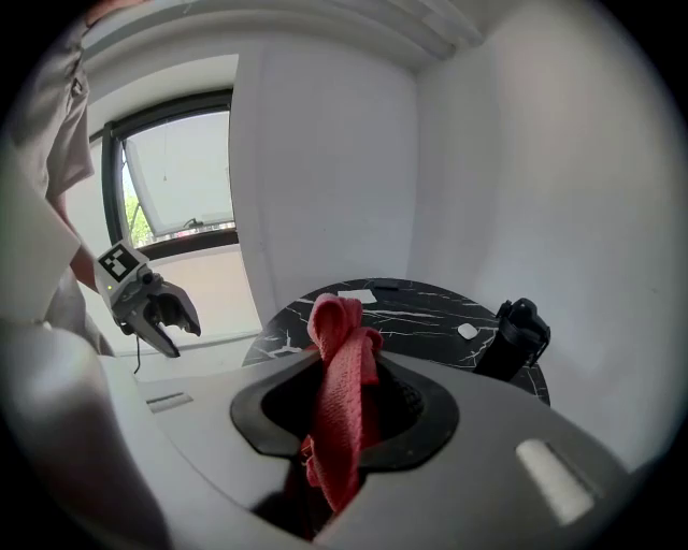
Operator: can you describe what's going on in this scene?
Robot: a gripper holds a twisted red or pink piece of fabric in front of a round black table with white marble-like veins. on the left, a person stands near a window, with another gripper that has a black and white marker on it. the walls are plain and white, and a black cylindrical object stands at the right side of the table.
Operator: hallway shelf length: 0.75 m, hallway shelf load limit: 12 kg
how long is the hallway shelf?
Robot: 0.75 m
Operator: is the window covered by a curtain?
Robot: no, it isn't
Operator: Quick one: depth of the point at (339, 334)? Round it.
Robot: 4 in
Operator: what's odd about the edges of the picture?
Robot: they're dark and rounded, like a fisheye lens
Operator: what is distance of pixel (368, 178) to the camera
Round it.
Robot: 32 in
Operator: How far off is the point at (339, 334) from pixel (482, 184)? Round it.
Robot: 34 in
